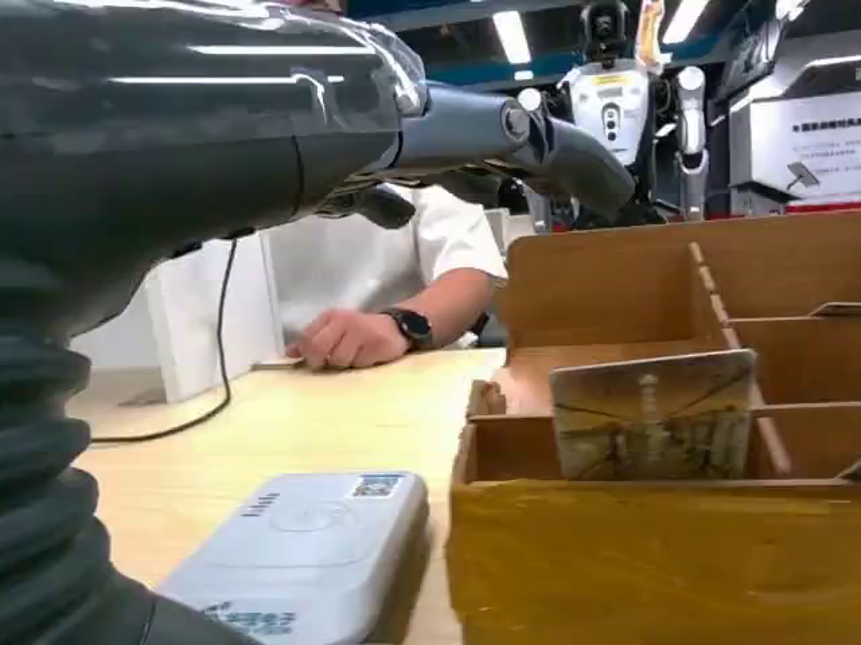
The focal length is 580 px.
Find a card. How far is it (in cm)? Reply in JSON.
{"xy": [653, 415], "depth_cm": 16.2}
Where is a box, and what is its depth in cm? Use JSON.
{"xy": [736, 571], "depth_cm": 16.2}
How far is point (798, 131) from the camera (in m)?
6.164
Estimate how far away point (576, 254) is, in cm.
30.3
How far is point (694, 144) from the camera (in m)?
2.014
